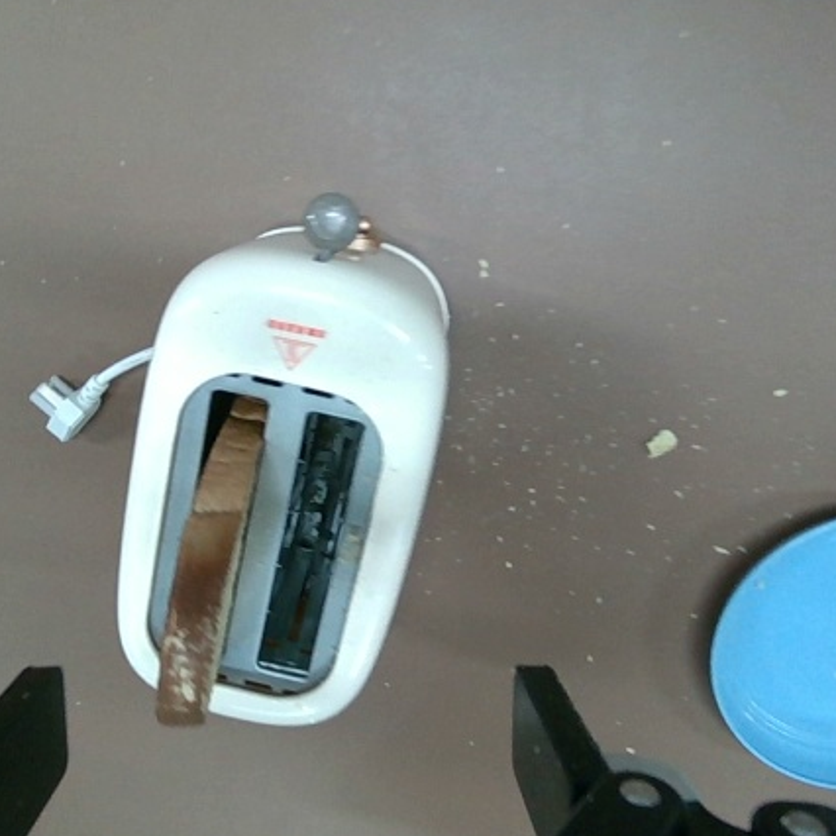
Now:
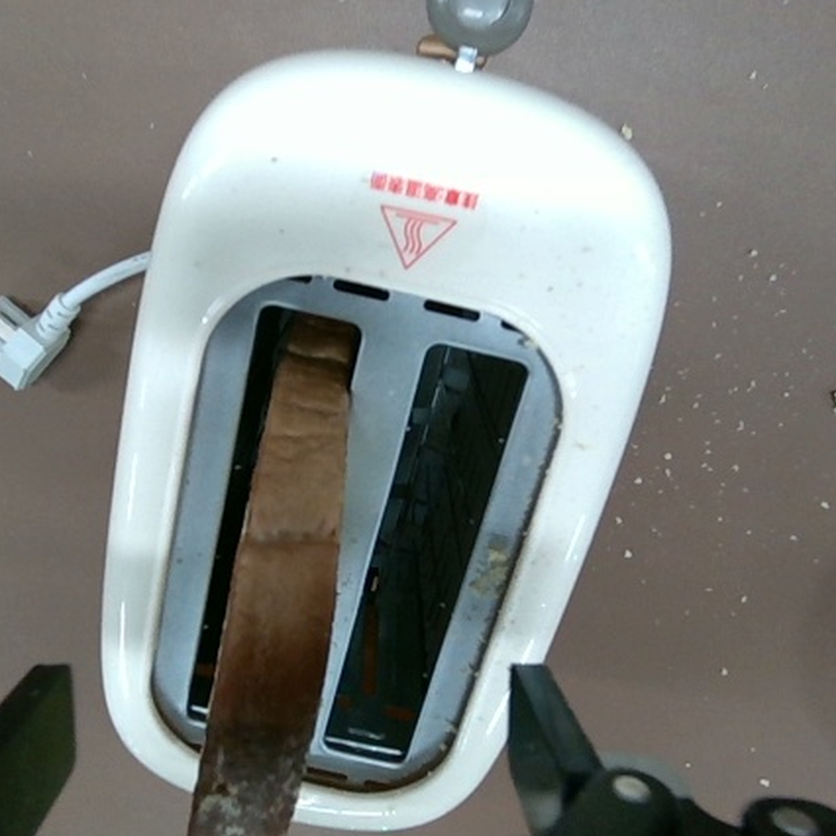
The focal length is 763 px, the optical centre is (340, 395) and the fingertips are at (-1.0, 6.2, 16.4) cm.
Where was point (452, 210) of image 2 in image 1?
[312, 339]
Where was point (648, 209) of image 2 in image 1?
[425, 335]
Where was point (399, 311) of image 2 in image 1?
[289, 393]
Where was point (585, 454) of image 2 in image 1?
[397, 474]
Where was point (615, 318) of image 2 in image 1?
[407, 397]
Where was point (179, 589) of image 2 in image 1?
[164, 560]
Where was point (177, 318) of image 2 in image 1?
[165, 397]
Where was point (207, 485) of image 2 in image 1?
[181, 495]
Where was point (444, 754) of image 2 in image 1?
[331, 669]
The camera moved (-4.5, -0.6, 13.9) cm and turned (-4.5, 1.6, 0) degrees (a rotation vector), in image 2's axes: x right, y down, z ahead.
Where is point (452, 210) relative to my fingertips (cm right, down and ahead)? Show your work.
In image 1: (312, 339)
Lens distortion: small
Corrected for the turn = (312, 339) rotated by (4.5, -1.6, 0) degrees = (290, 278)
Disparity in x = 290 - 452 = -162 px
Pixels from centre = 290 - 340 = -50 px
Depth = (focal length * move right - pixels from centre * move ahead) / disparity = (763 * (-4.5) - (-50) * 13.9) / (-162) = (-3433.5 - (-695)) / (-162) = -2738.5 / (-162) = 16.9 cm
Right of the camera = (x - centre x) * depth / focal length = (452 - 340) * 16.9 / 763 = 2.5 cm
Down from the camera = (y - centre y) * depth / focal length = (210 - 395) * 16.9 / 763 = -4.1 cm
Offset = (right, down, depth) - fingertips = (2.5, -4.1, 16.9) - (-1.0, 6.2, 16.4) = (3.5, -10.3, 0.5) cm
Is that point where the fingertips would close? no
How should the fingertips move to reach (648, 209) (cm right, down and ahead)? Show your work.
In image 1: (425, 335)
Lens distortion: small
Corrected for the turn = (425, 335) rotated by (4.5, -1.6, 0) degrees = (404, 274)
Disparity in x = 404 - 648 = -244 px
Pixels from centre = 404 - 340 = 64 px
Depth = (focal length * move right - pixels from centre * move ahead) / disparity = (763 * (-4.5) - 64 * 13.9) / (-244) = (-3433.5 - 889.6) / (-244) = -4323.1 / (-244) = 17.7 cm
Right of the camera = (x - centre x) * depth / focal length = (648 - 340) * 17.7 / 763 = 7.1 cm
Down from the camera = (y - centre y) * depth / focal length = (209 - 395) * 17.7 / 763 = -4.3 cm
Offset = (right, down, depth) - fingertips = (7.1, -4.3, 17.7) - (-1.0, 6.2, 16.4) = (8.1, -10.5, 1.3) cm
Is that point where the fingertips would close? no
